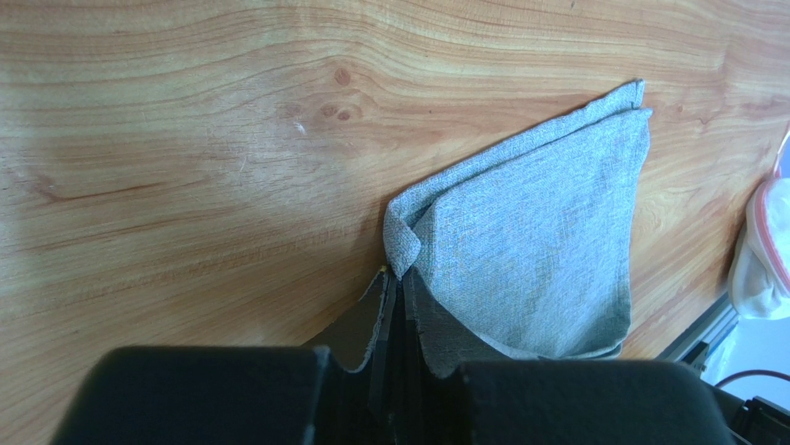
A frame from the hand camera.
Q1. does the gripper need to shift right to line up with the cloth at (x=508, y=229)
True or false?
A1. True

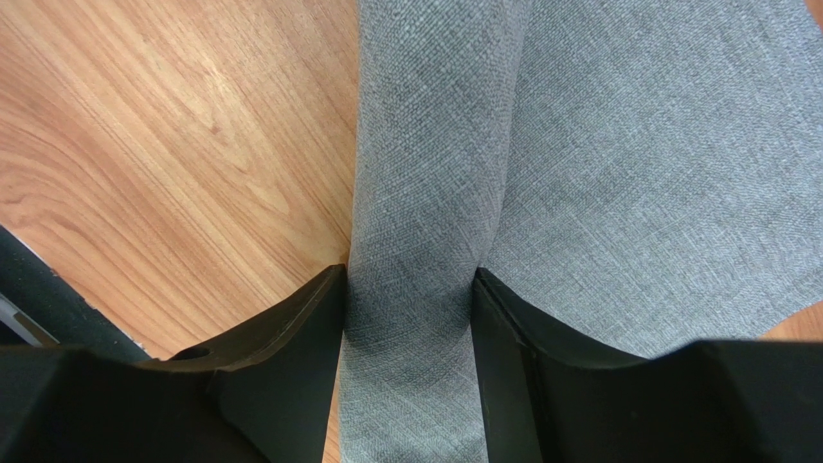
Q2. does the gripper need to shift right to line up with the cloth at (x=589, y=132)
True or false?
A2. True

